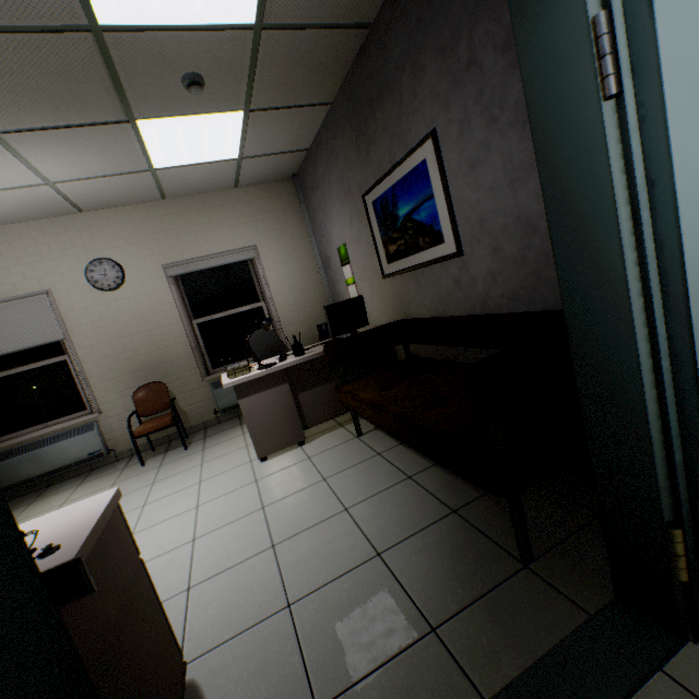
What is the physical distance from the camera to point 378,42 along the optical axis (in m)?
2.71

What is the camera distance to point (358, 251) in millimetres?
4180

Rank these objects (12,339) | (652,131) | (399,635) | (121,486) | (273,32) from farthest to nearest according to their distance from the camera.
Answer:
(12,339) > (121,486) > (273,32) > (399,635) > (652,131)

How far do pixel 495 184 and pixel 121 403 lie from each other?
17.0 ft

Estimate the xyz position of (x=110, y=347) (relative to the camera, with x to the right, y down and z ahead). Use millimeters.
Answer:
(-3265, -22, 4781)

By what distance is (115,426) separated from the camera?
4.85 m

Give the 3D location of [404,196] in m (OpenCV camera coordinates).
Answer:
(0.47, -1.32, 3.00)

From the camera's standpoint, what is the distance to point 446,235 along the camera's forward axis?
268 centimetres

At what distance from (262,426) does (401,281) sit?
6.51 feet

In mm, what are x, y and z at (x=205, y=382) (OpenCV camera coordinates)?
(-2149, 499, 5230)

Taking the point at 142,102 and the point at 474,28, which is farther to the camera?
the point at 142,102

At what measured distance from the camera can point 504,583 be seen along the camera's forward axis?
1.50 meters

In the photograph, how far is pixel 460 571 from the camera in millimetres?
1612

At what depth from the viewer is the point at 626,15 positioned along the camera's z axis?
2.67ft

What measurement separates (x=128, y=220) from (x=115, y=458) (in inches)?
129

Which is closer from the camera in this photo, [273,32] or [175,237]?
[273,32]

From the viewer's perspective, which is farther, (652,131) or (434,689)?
(434,689)

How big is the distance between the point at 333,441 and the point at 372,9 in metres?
3.54

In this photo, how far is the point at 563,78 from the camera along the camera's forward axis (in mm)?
919

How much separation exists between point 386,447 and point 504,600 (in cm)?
165

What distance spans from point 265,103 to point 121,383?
398 centimetres

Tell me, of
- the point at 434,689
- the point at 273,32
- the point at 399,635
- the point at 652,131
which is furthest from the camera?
the point at 273,32

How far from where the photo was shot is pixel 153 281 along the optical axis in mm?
4918
